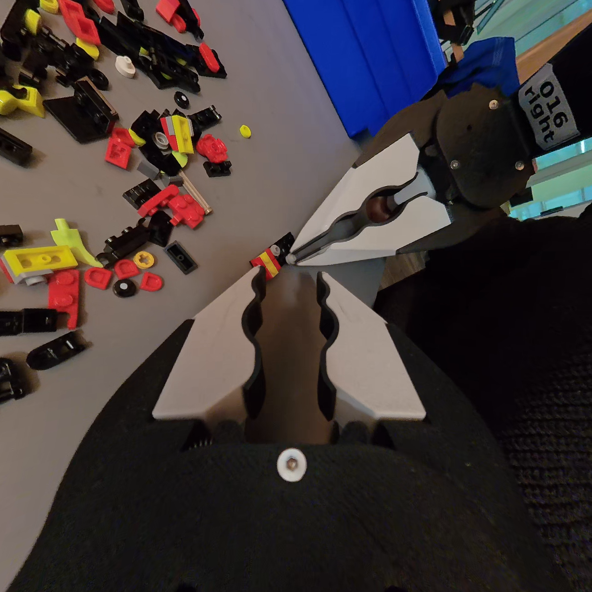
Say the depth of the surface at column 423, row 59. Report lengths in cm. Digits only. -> 24
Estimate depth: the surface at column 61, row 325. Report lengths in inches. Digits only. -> 4
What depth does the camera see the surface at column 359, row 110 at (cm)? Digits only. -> 29
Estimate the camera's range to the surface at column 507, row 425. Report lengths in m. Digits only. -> 0.14
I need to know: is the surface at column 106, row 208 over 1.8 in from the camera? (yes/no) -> Yes
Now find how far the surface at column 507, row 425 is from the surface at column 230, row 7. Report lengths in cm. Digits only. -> 35
